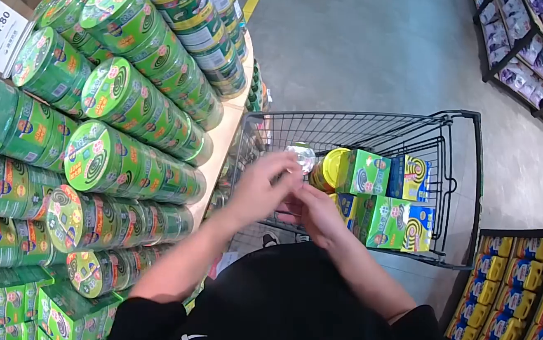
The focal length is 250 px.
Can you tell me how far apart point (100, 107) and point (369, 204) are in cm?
64.9

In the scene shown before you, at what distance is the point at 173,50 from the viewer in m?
0.493

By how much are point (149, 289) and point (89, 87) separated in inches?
16.14

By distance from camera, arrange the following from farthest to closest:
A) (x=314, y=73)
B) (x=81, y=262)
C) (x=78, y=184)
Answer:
(x=314, y=73)
(x=81, y=262)
(x=78, y=184)

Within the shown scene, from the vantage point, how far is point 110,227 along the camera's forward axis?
423 mm

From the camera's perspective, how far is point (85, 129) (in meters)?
0.383

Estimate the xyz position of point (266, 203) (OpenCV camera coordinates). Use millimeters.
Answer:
(-7, 49, 376)

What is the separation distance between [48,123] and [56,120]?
2.4 cm

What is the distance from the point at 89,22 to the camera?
30.4 centimetres

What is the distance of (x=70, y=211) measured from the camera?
0.356 m

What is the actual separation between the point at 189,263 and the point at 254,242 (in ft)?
3.766

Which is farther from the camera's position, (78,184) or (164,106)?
(164,106)

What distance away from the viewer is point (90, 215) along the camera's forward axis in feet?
1.210

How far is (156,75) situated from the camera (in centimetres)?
51.2

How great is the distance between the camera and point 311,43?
153.9 centimetres

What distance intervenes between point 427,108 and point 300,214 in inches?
63.47

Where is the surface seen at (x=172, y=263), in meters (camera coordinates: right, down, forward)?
(-0.154, 0.149, 0.358)

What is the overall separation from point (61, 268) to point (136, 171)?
0.386 m

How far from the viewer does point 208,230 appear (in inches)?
14.57

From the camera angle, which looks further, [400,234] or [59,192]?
[400,234]

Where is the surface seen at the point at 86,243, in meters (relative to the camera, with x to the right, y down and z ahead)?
(-0.335, 0.140, 0.357)

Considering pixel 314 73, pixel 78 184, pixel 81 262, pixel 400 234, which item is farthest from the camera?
pixel 314 73

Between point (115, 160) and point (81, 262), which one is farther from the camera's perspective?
point (81, 262)
